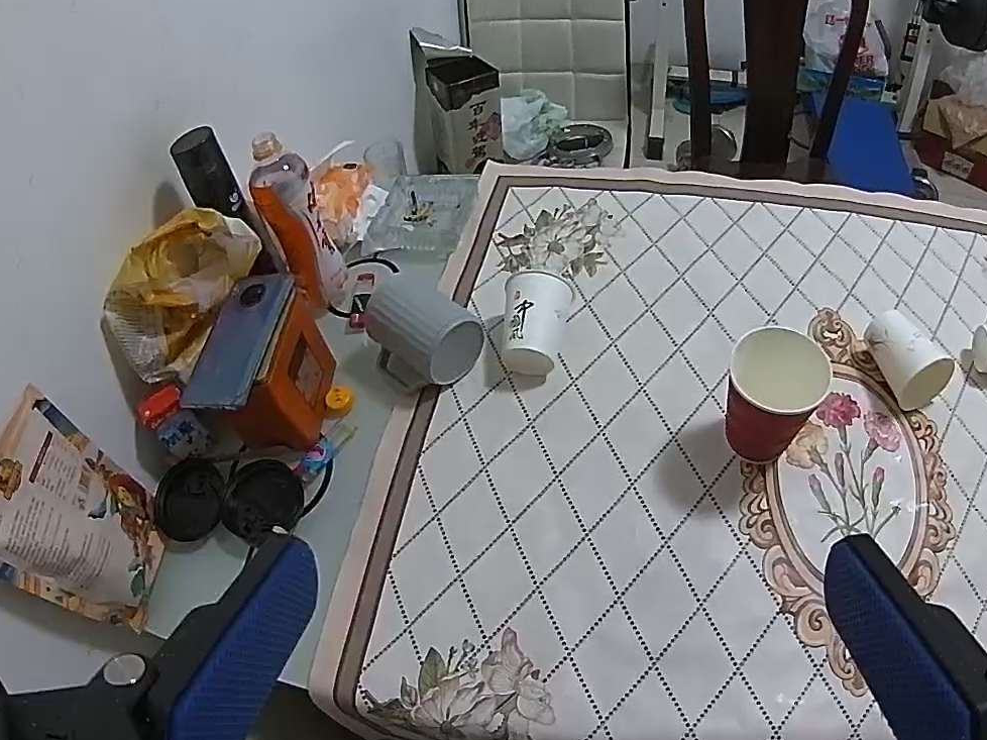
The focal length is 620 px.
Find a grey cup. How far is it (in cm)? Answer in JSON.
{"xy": [430, 339], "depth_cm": 57.3}
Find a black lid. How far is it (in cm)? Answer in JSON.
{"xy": [189, 499], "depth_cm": 53.8}
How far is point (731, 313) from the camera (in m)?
0.668
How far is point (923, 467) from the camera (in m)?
0.532
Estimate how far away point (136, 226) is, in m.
0.519
